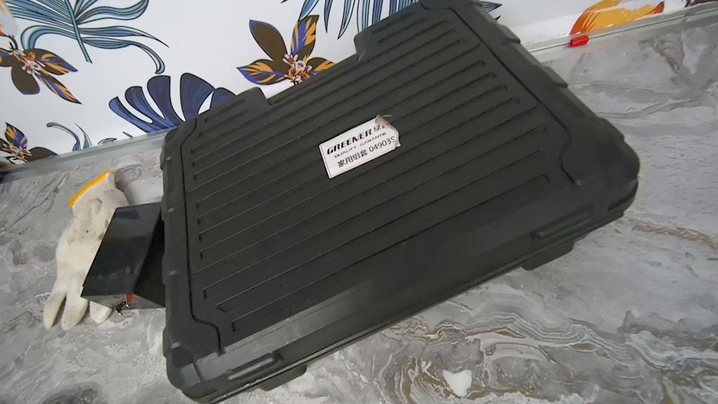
**Question:** Looking at this picture, how long is the ribbed black plastic case (centimeters)?
**Answer:** Somewhere around 34.9 cm.

**Question:** How far is the ribbed black plastic case at (x=302, y=259) located from the case label at (x=363, y=143) (centimeters)?
**Answer:** 10.6 cm

